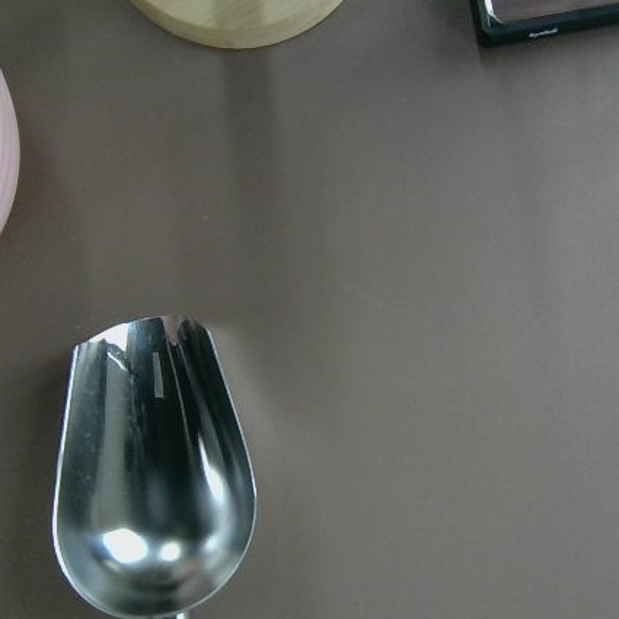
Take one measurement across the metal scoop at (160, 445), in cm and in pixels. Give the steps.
Actual size ≈ 14.7 cm
Edges: (142, 618), (175, 317)
Size in pixels = √((175 − 142)² + (618 − 317)²) = 303 px
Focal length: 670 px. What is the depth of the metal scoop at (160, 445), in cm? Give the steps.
Distance = focal length × actual size ÷ size in pixels = 670 × 14.7 ÷ 303 = 32.5 cm
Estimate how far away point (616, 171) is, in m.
0.368
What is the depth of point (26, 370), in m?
0.360
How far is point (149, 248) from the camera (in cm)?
36.3
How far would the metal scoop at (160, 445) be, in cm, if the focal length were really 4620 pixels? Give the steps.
Distance = focal length × actual size ÷ size in pixels = 4620 × 14.7 ÷ 303 = 224.1 cm
